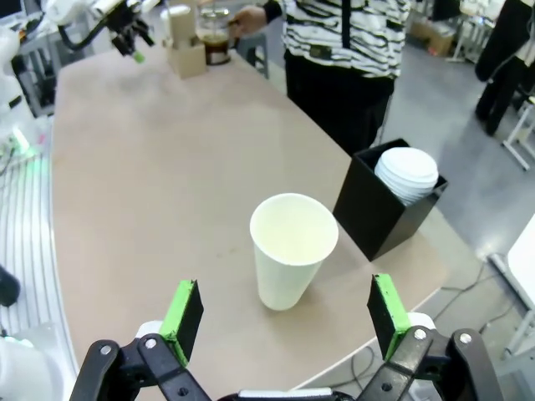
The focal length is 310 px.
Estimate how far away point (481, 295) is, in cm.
132.8
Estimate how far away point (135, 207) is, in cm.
50.5
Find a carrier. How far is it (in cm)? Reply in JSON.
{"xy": [189, 53], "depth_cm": 74.6}
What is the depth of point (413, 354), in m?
0.08
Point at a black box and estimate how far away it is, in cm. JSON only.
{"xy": [369, 208], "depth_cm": 42.7}
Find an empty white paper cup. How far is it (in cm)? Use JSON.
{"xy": [292, 251], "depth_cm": 37.8}
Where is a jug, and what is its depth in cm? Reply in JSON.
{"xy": [216, 41], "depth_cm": 80.5}
